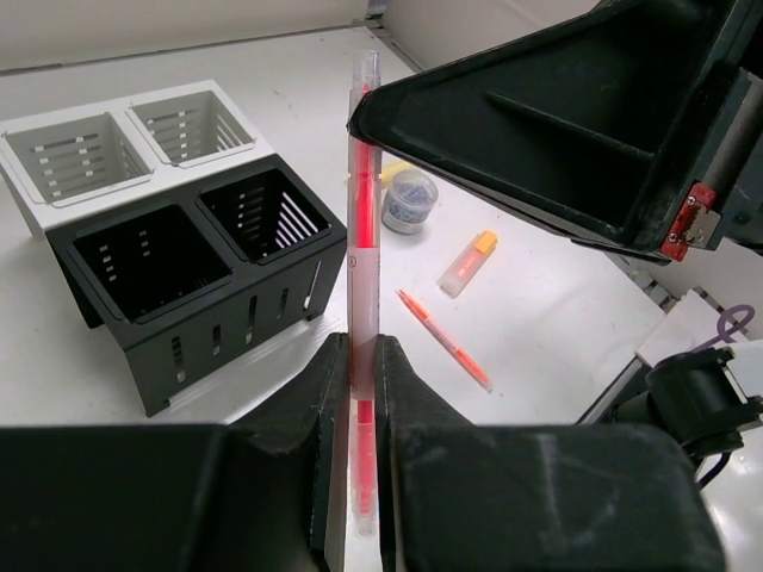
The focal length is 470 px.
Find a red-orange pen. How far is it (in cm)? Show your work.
Pixel: (414, 306)
Edge pixels: (399, 290), (491, 388)
Apparent size = sqrt((491 - 399)**2 + (388 - 290)**2) = 134 px
True size ~ 14.6 cm
Depth = focal length * true size / apparent size = 470 * 14.6 / 134 = 51.2 cm
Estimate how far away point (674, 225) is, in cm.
12.0
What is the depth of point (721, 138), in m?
0.115
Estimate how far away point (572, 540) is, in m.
0.029
